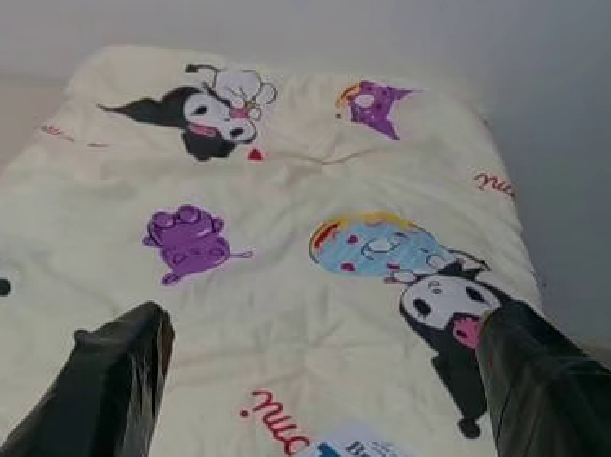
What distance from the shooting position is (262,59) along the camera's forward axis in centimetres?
102.1

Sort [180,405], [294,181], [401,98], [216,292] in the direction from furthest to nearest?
[401,98] > [294,181] > [216,292] > [180,405]

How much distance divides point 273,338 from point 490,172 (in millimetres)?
428

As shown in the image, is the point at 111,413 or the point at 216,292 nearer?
the point at 111,413

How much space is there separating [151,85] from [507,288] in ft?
1.827

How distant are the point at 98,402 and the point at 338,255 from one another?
61.8cm

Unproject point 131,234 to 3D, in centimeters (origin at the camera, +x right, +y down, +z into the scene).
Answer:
(-17.9, 0.6, 67.0)

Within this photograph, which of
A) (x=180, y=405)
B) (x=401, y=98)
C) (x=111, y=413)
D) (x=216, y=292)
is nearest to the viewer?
(x=111, y=413)

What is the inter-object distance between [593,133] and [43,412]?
1077 mm

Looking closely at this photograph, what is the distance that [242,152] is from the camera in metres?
0.834

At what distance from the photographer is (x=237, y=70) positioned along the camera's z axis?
0.972 m

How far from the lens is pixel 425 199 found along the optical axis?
803 millimetres

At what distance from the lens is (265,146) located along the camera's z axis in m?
0.861

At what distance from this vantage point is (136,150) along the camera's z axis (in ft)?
2.599

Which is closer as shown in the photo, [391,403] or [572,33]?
[391,403]

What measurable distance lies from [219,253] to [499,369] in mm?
580

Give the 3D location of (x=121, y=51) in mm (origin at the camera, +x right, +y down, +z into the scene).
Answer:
(-278, -267, 987)

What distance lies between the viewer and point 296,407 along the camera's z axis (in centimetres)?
51.7

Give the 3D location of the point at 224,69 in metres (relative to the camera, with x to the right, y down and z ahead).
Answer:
(-0.120, -0.232, 0.970)

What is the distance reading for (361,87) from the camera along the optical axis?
96.9 centimetres

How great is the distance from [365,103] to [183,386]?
1.817ft

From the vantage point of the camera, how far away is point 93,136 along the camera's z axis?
2.681ft

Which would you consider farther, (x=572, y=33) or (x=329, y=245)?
(x=572, y=33)
